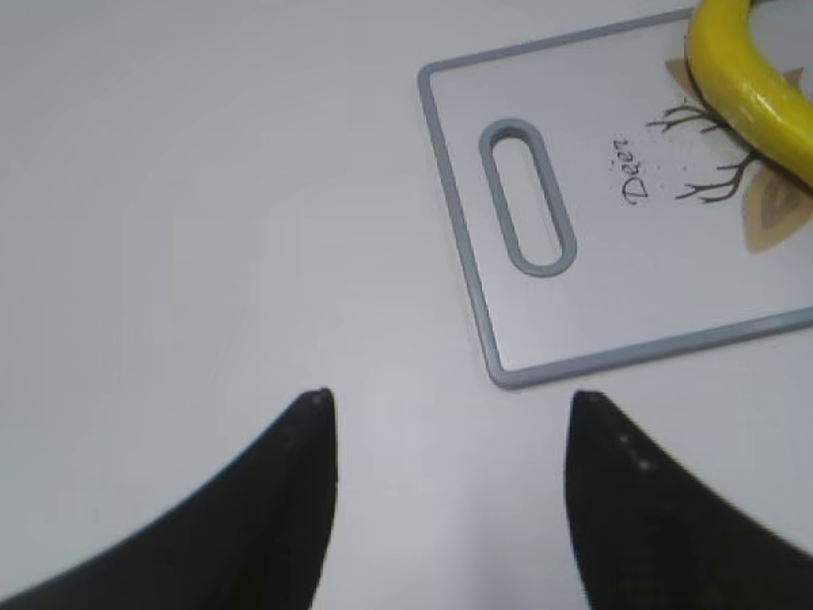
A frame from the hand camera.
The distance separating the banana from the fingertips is 33.6 centimetres.
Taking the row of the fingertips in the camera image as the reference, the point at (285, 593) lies below it.
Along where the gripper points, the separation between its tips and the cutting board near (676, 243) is 25.5 centimetres.
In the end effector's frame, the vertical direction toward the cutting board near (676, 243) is down.
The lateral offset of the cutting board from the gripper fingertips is 13.0 centimetres to the right.
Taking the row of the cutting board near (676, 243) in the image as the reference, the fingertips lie below it.
